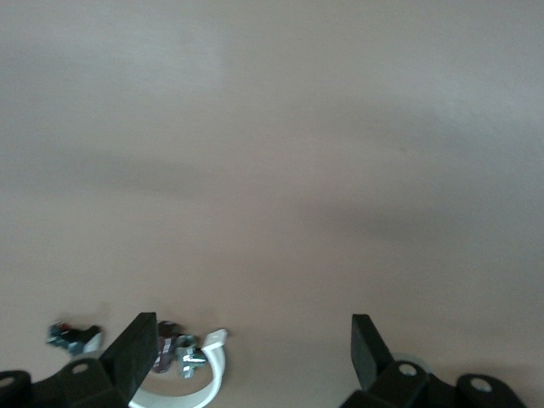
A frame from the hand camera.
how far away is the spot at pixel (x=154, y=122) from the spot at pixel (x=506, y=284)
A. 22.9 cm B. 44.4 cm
B
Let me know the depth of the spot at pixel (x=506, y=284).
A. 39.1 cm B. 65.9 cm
A
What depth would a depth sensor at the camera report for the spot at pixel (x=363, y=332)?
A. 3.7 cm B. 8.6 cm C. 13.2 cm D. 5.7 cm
C
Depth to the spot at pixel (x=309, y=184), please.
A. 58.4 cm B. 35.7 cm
B
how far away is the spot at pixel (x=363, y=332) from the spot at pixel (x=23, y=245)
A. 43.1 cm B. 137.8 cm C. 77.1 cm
A
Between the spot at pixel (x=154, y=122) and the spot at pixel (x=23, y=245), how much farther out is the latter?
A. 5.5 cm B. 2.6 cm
A
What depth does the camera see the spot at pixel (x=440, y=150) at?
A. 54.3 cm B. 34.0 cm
B
